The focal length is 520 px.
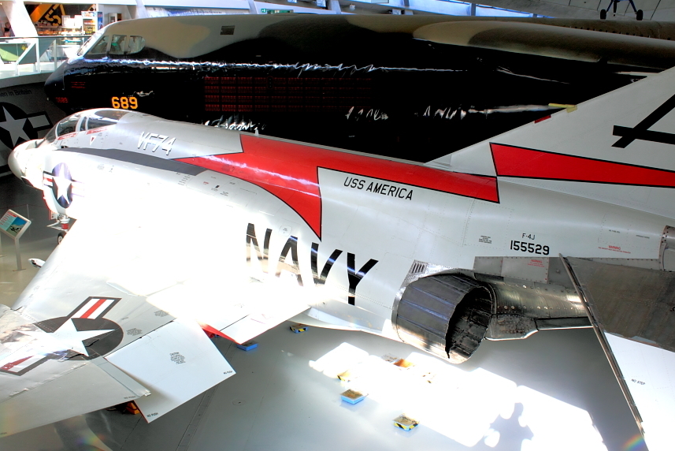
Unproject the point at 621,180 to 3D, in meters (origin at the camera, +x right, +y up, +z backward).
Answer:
(2.00, 0.32, -3.59)

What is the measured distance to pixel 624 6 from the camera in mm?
17193

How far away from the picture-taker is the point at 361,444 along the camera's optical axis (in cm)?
413

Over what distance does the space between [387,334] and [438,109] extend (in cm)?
339

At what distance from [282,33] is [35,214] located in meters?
5.55

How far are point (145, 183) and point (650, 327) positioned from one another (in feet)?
16.2

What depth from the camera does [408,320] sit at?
396 centimetres

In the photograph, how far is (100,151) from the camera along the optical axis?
6282mm

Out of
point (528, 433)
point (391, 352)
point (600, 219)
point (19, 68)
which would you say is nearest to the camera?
point (600, 219)

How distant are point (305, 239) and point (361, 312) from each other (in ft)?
2.77

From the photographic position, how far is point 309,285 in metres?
4.58

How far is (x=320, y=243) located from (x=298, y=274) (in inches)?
14.5

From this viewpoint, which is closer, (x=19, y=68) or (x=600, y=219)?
(x=600, y=219)

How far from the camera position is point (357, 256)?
4.33 meters

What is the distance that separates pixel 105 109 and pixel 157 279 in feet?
9.32

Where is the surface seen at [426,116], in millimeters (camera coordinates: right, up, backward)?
(1132, 1384, -6553)

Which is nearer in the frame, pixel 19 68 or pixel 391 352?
pixel 391 352

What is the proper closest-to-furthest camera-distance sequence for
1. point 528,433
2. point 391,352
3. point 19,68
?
1. point 528,433
2. point 391,352
3. point 19,68

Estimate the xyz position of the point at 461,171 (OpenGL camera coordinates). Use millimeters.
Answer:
(1054, 456, -4352)

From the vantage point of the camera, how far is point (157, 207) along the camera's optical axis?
18.3ft

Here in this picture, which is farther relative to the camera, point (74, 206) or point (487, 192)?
point (74, 206)

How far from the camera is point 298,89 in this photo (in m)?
7.13

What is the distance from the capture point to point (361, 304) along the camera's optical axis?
13.9 ft
